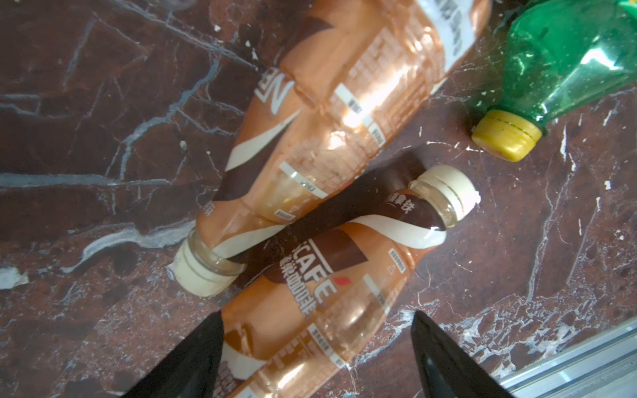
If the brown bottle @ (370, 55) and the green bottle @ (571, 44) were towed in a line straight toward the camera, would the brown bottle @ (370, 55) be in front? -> yes
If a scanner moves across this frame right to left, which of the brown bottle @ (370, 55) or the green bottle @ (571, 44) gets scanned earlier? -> the green bottle
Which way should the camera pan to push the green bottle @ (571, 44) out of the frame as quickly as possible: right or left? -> left
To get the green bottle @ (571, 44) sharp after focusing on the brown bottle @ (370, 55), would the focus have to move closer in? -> no
